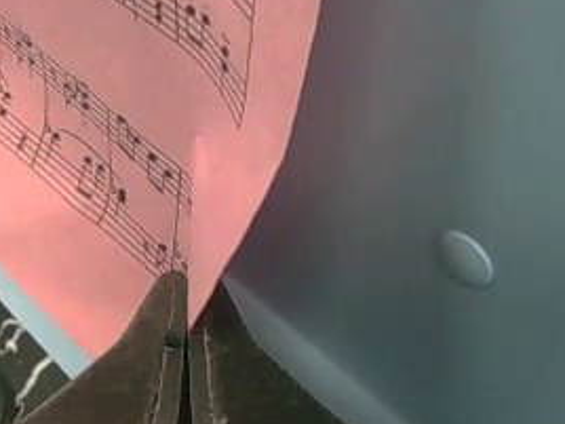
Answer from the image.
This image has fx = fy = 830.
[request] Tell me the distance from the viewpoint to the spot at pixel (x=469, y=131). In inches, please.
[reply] Approximately 3.7 in.
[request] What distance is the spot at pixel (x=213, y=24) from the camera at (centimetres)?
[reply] Looks like 11.0 cm.
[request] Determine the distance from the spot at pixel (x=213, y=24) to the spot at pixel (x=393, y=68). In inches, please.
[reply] I get 1.1 in.
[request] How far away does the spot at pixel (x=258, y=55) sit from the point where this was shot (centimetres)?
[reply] Depth: 10.5 cm.
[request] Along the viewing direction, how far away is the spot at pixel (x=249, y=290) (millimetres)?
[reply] Somewhere near 151 mm.
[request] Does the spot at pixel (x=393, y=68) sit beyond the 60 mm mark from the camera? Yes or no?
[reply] Yes.
